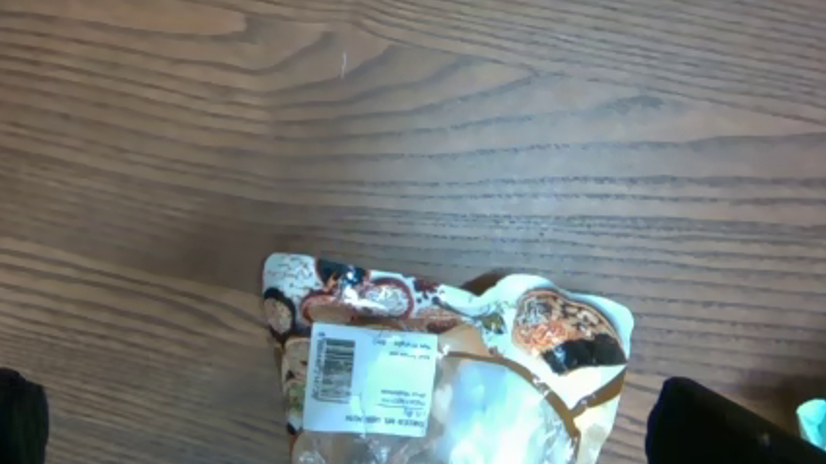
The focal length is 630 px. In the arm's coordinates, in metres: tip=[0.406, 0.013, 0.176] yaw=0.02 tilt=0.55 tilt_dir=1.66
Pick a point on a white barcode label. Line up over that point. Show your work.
White barcode label: pixel (372, 365)
Spot straight below the gripper: (352, 305)
Error right in the image: about 0.009 m
Error up in the image: about -0.021 m
Image right, in the arm's axes = (cos(yaw), sin(yaw)) = (cos(0.02), sin(0.02)) = (1.000, 0.020)
Image up, in the arm's axes = (-sin(yaw), cos(yaw)) = (-0.020, 1.000)
Move = error right * image right + error up * image up = 0.009 * (1.000, 0.020) + (-0.021) * (-0.020, 1.000) = (0.009, -0.021) m
Goal = tip + move = (0.406, 0.013) + (0.009, -0.021) = (0.415, -0.008) m
Length of the move = sqrt(0.009^2 + (-0.021)^2) = 0.023 m
Already lined up (within 0.02 m)? 0.023 >= 0.02, so no
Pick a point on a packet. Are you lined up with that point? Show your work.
Packet: pixel (449, 385)
Spot straight below the gripper: (352, 305)
Error right in the image: about 0.038 m
Error up in the image: about -0.029 m
Image right, in the arm's axes = (cos(yaw), sin(yaw)) = (cos(0.02), sin(0.02)) = (1.000, 0.020)
Image up, in the arm's axes = (-sin(yaw), cos(yaw)) = (-0.020, 1.000)
Move = error right * image right + error up * image up = 0.038 * (1.000, 0.020) + (-0.029) * (-0.020, 1.000) = (0.039, -0.028) m
Goal = tip + move = (0.406, 0.013) + (0.039, -0.028) = (0.445, -0.015) m
Length of the move = sqrt(0.039^2 + (-0.028)^2) = 0.048 m
Lined up (within 0.02 m)? 0.048 >= 0.02, so no
